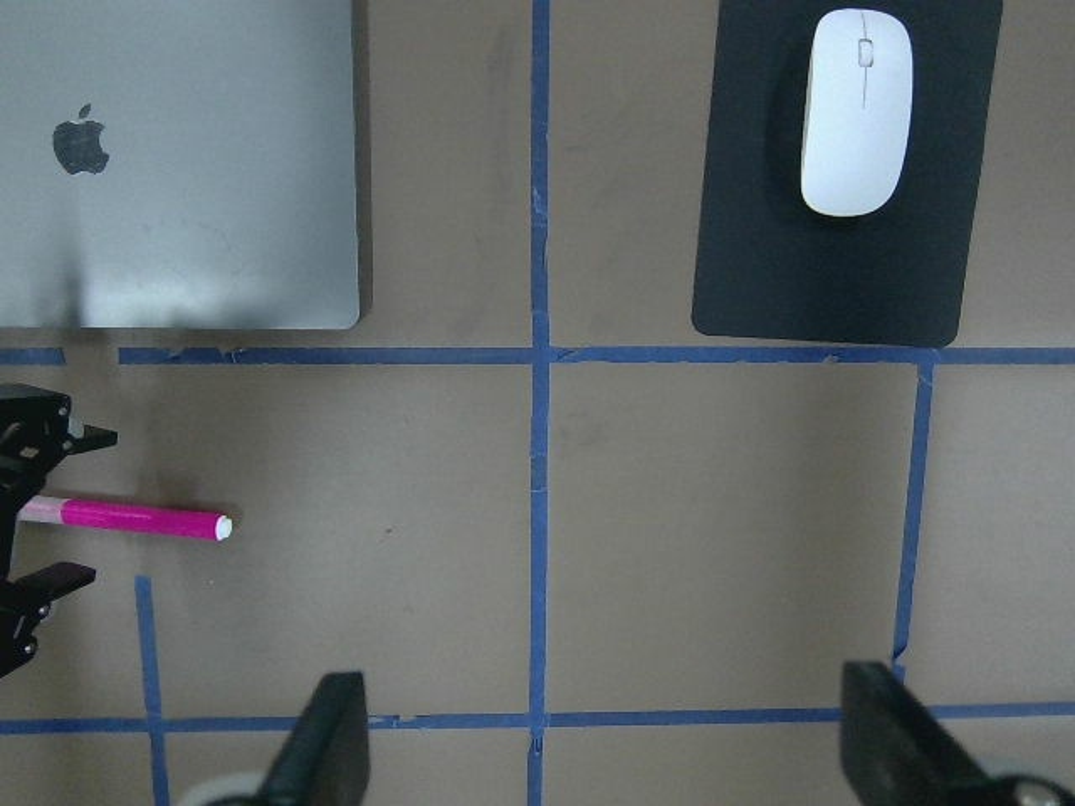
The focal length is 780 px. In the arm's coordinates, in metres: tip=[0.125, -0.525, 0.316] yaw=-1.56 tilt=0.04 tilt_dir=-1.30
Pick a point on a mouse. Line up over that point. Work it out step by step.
Mouse: pixel (860, 84)
Going straight down, the gripper lands at: (543, 444)
Offset right in the image ≈ 0.178 m
Offset up in the image ≈ 0.200 m
Image right, in the arm's axes = (cos(yaw), sin(yaw)) = (cos(-1.56), sin(-1.56)) = (0.011, -1.000)
Image up, in the arm's axes = (-sin(yaw), cos(yaw)) = (1.000, 0.011)
Move = offset right · image right + offset up · image up = 0.178 · (0.011, -1.000) + 0.200 · (1.000, 0.011) = (0.202, -0.176) m
New position = tip + move = (0.125, -0.525) + (0.202, -0.176) = (0.327, -0.701) m
Length of the move = √(0.202² + (-0.176)²) = 0.268 m
Lined up before the move (within 0.02 m)? 0.268 ≥ 0.02, so no
